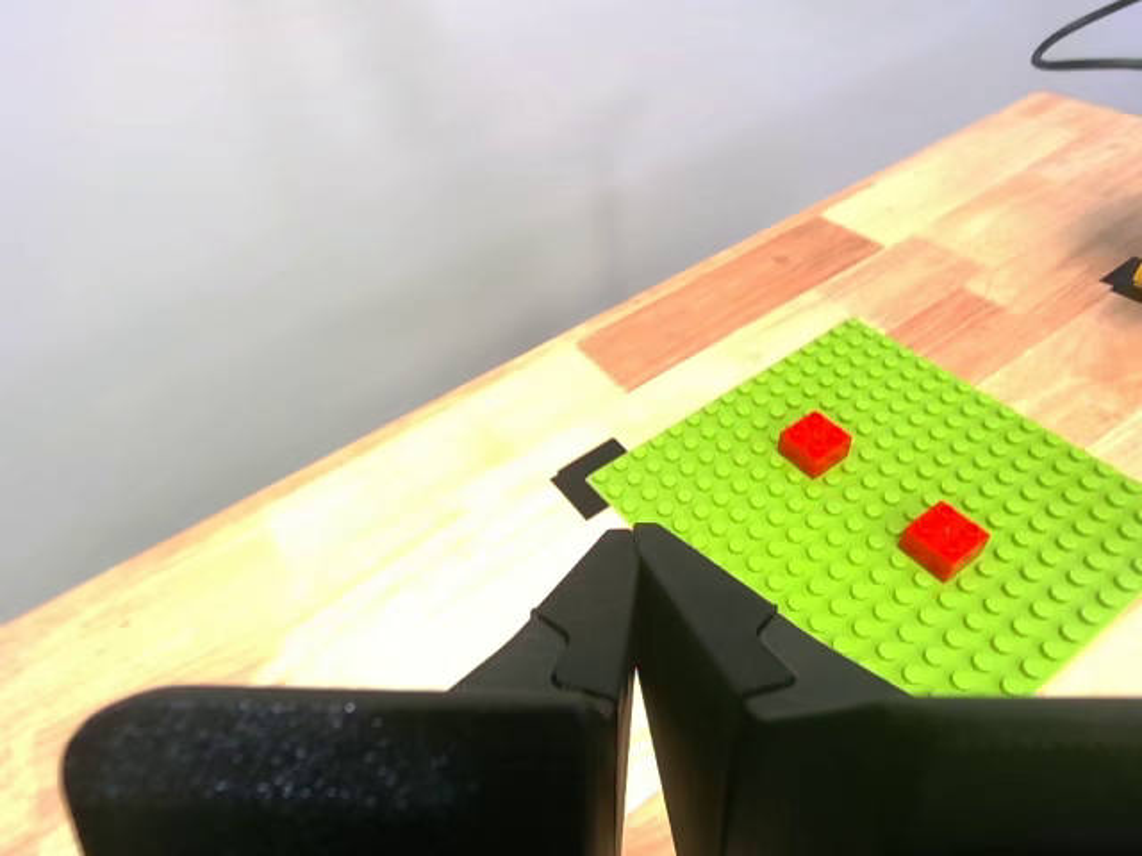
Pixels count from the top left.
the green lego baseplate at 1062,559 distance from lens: 391 millimetres.
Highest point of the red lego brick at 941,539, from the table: 22 millimetres.
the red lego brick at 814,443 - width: 37 millimetres.
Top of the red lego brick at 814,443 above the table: 23 millimetres.
